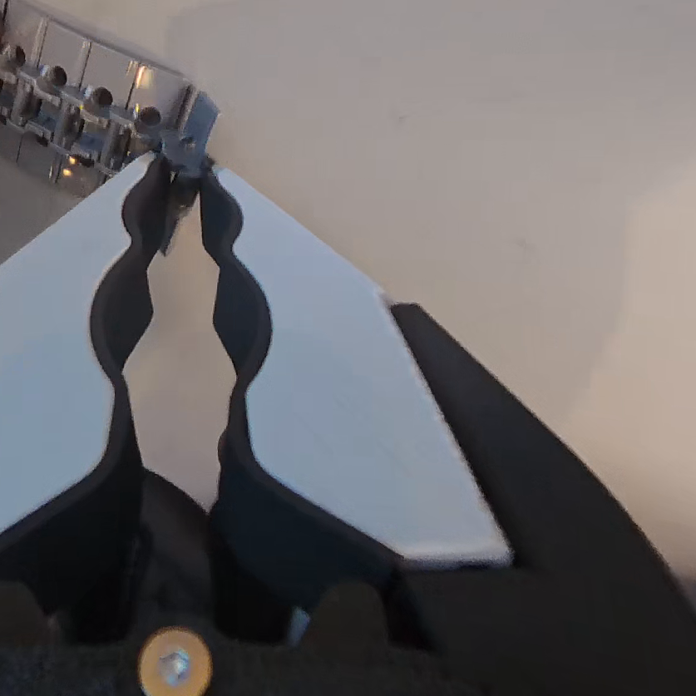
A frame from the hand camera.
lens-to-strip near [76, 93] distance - 5.4 inches
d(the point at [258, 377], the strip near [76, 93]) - 3.8 inches
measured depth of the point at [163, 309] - 6.8 inches
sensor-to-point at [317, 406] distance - 3.2 inches
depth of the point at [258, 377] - 3.3 inches
